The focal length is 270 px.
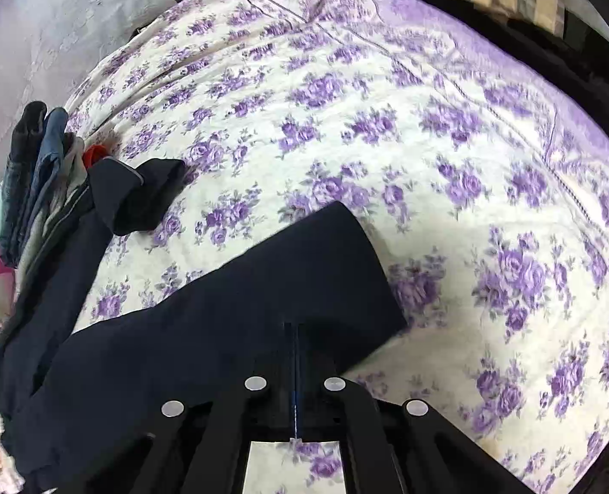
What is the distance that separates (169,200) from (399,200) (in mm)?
219

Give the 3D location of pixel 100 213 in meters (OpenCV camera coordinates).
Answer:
(-0.203, -0.038, 0.206)

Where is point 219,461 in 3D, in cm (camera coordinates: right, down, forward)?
(-1.9, 4.9, 4.4)

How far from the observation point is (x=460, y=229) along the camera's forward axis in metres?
0.170

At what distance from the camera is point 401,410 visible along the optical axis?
6.7 cm

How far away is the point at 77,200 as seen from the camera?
0.241m

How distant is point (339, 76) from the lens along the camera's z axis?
275 mm

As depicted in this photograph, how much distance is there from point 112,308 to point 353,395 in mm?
245

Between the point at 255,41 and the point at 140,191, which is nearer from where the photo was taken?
the point at 140,191

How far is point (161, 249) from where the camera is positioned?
0.222 metres

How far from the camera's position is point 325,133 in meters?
0.239

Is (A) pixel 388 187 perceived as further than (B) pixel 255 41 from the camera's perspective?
No

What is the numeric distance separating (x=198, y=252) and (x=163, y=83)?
1.196 feet

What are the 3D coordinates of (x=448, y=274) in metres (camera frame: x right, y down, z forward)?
(0.097, 0.017, 0.160)

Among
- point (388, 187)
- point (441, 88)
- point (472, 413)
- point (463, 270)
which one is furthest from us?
point (441, 88)

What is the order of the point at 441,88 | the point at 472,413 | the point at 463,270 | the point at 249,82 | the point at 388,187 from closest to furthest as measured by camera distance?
the point at 472,413 → the point at 463,270 → the point at 388,187 → the point at 441,88 → the point at 249,82

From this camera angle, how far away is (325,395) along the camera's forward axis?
73 mm

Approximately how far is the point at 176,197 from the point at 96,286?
5.41 inches

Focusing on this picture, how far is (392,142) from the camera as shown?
217 millimetres

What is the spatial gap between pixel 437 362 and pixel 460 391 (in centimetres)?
2.7

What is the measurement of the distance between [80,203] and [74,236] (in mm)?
45

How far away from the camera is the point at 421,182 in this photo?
0.634 feet
